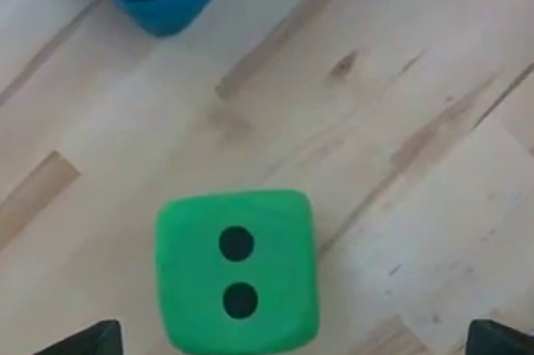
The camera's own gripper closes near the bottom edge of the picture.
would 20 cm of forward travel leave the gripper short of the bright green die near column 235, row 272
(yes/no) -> No.
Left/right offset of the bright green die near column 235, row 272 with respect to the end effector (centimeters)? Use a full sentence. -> Centering the tool tip on the bright green die near column 235, row 272 calls for a sideways translation of 1.8 cm to the left.
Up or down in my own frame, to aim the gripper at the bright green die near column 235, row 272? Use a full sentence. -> To aim directly at the bright green die near column 235, row 272, the end effector must shift, in its own frame, down.
